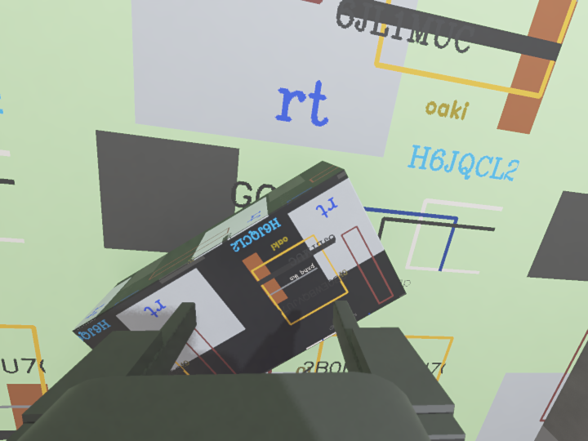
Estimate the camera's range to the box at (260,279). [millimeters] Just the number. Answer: 164
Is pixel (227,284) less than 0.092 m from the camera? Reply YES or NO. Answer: NO.
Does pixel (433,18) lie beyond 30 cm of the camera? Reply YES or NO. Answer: NO.
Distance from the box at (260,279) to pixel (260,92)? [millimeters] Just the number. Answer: 126
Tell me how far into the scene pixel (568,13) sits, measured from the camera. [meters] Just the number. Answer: 0.194
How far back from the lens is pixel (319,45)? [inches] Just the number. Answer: 7.1
